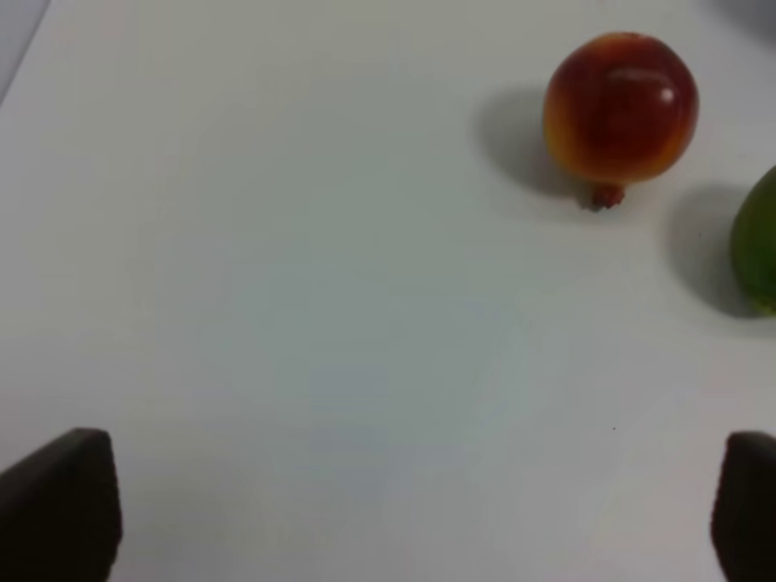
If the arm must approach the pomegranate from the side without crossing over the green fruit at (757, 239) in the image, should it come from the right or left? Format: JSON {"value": "left"}
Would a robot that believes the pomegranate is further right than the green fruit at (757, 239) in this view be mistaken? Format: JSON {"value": "yes"}
